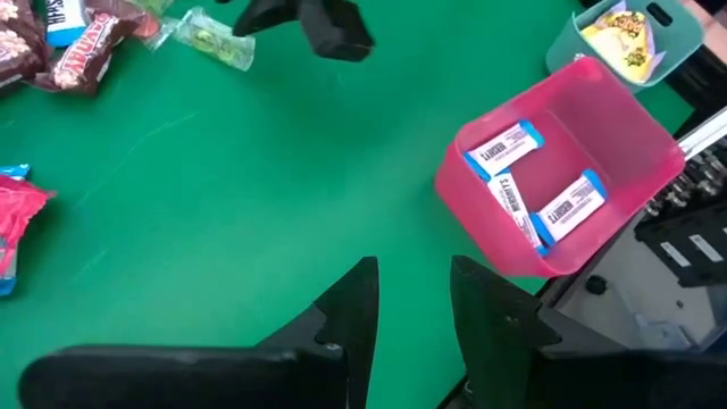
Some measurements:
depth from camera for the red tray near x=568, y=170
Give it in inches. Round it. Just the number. 14
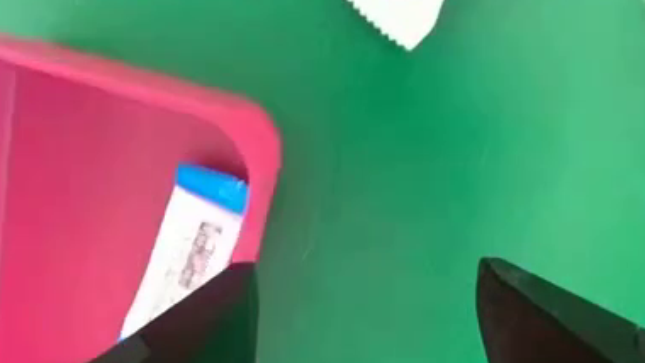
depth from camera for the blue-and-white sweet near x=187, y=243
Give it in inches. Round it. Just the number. 8
